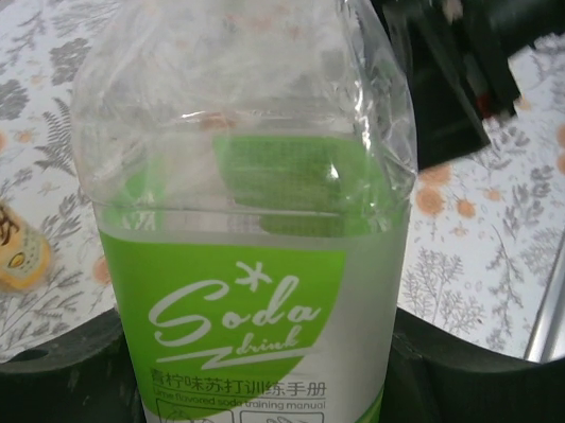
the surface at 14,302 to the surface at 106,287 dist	3 inches
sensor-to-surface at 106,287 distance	15 inches
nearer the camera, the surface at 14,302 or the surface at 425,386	The surface at 425,386
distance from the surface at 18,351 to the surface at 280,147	15 inches
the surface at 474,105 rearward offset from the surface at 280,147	7 inches
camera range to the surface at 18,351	14 inches
